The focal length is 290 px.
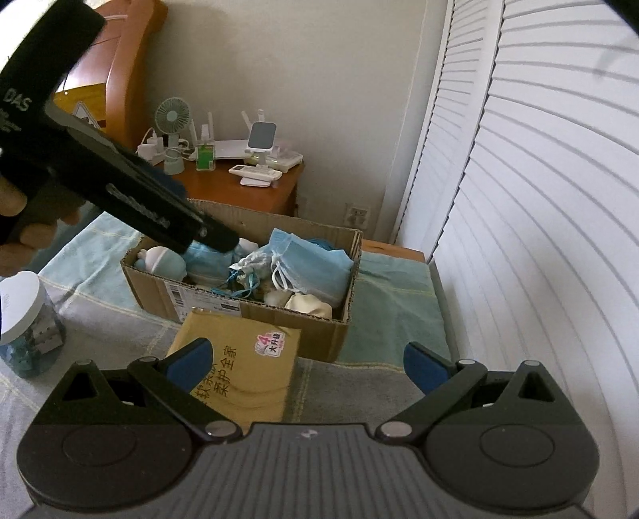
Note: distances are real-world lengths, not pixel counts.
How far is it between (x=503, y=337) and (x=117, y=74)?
3.470ft

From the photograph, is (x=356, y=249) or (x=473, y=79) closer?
(x=356, y=249)

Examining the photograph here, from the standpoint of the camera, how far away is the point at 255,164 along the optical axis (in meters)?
0.789

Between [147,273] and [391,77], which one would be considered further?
[391,77]

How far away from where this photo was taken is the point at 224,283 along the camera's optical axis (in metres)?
0.311

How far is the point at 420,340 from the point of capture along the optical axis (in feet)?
0.995

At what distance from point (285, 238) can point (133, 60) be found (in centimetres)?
83.1

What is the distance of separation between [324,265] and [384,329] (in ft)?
0.345

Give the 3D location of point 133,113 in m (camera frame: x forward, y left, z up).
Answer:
(0.686, 0.529, 0.485)

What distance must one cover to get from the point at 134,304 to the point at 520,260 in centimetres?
40.5

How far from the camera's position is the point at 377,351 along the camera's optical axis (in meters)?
0.288

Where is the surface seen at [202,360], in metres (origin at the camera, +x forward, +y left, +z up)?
(0.119, 0.046, -0.037)

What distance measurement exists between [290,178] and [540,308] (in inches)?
26.93

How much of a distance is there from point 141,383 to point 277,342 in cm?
14.9

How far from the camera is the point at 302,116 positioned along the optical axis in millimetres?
817

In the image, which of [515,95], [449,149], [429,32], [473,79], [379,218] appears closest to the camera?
[515,95]

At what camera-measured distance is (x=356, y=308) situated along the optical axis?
13.11 inches

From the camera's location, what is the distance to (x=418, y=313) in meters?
0.338

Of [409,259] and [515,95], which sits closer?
[515,95]

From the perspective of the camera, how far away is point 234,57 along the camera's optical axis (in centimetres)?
71.3

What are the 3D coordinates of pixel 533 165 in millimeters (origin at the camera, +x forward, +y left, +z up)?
(205, -209, 102)

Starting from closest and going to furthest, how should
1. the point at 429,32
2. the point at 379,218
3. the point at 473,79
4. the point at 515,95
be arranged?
the point at 515,95 → the point at 473,79 → the point at 429,32 → the point at 379,218

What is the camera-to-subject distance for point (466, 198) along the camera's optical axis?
362mm
